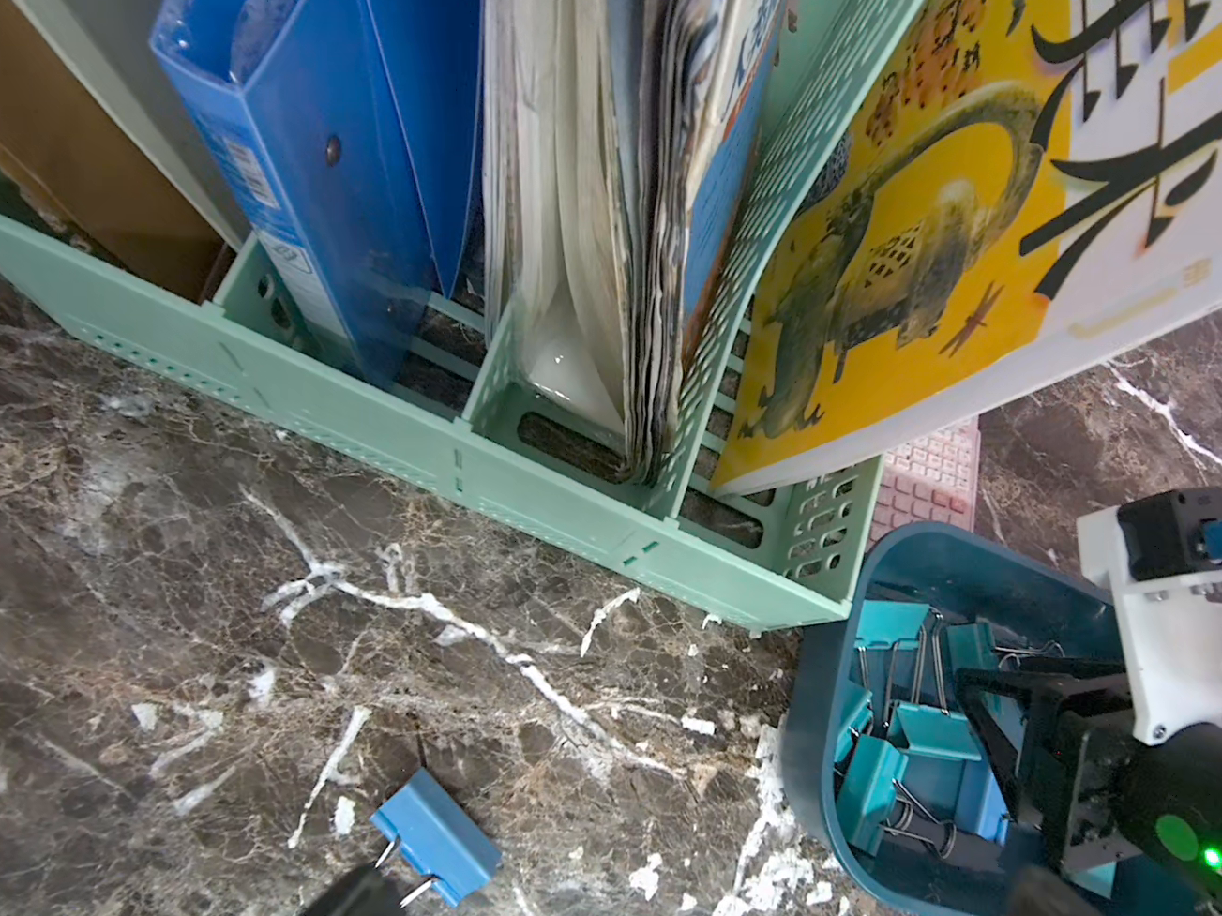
The green organizer at (x=633, y=527) is the target. Which way does the blue clip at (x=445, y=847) have to move in the image to reach it, right or left? Right
Would a finger opening of 59 mm be too small for the blue clip? No
The direction from the blue clip to the green organizer at (x=633, y=527) in the image: down or up? Up
